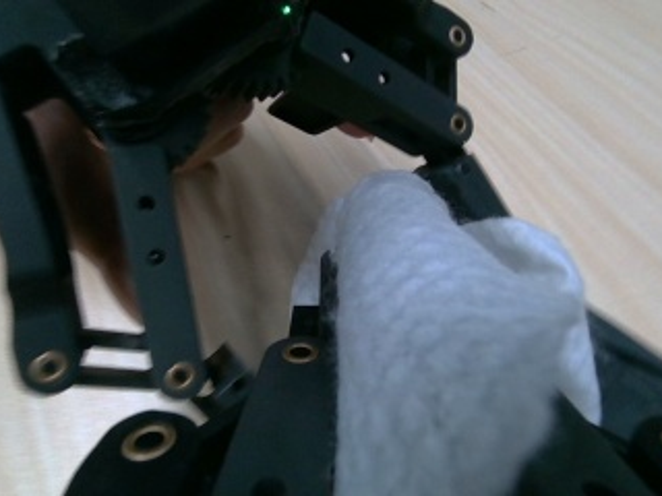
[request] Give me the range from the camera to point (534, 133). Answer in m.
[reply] 0.199 m or so.
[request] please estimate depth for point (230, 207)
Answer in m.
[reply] About 0.170 m.
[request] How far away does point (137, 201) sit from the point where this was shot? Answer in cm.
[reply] Roughly 8.2 cm from the viewpoint.
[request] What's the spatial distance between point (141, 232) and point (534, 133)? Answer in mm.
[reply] I'd say 178 mm.
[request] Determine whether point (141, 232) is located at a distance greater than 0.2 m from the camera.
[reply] Nope
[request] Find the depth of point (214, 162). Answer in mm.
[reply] Close to 183 mm.
